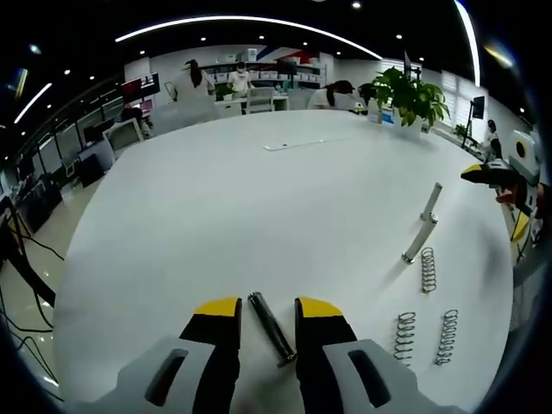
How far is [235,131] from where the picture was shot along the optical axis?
56.6 cm

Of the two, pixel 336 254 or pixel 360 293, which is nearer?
pixel 360 293

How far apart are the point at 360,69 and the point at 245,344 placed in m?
7.133

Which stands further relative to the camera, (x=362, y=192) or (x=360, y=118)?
(x=360, y=118)

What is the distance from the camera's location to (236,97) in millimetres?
2876

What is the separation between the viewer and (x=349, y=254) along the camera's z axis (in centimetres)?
16.3

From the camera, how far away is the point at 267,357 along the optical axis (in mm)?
96

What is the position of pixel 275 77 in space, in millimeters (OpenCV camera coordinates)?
(102, -4209, 4453)

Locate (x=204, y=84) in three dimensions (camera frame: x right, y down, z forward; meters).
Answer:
(-0.822, -1.586, 1.696)

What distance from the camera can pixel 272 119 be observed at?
2.375 feet

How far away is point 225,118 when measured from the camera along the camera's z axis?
2.734 feet

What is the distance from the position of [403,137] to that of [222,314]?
2.941ft

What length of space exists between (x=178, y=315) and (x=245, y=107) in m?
3.031

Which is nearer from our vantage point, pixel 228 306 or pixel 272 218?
pixel 228 306

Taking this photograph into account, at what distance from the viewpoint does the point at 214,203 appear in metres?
0.236

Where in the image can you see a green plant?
(410, 95)

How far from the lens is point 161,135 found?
70.0 centimetres

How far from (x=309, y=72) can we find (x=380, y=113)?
18.875ft
